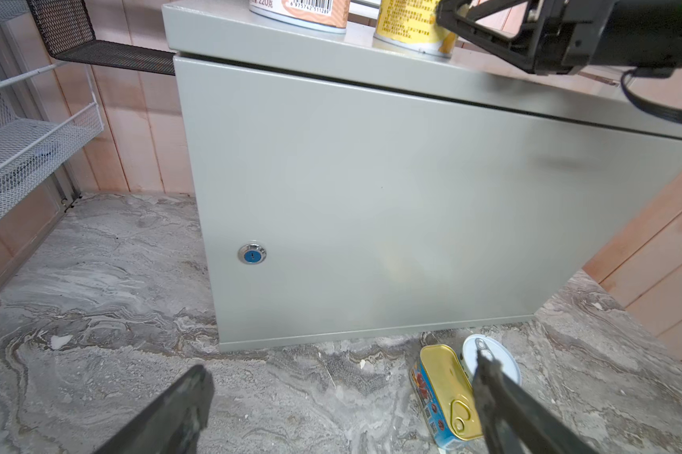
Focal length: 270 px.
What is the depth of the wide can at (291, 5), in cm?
18.9
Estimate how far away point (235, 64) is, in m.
0.17
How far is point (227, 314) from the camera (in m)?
0.31
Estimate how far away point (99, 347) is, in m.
0.34
